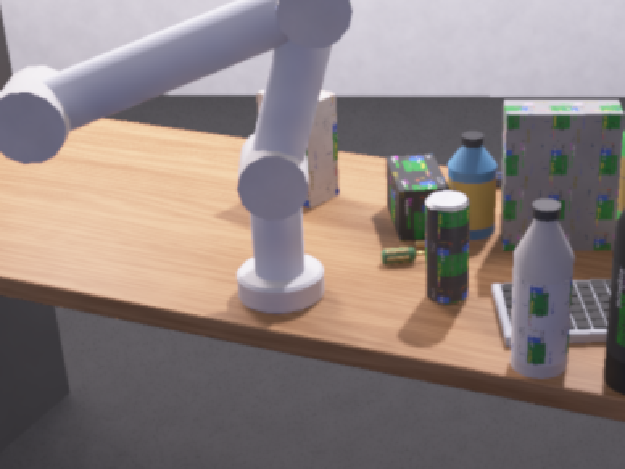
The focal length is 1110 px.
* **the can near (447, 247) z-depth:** 132 cm
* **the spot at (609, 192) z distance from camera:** 143 cm
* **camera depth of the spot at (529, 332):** 118 cm
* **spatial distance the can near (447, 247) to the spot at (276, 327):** 22 cm
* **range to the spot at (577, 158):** 141 cm
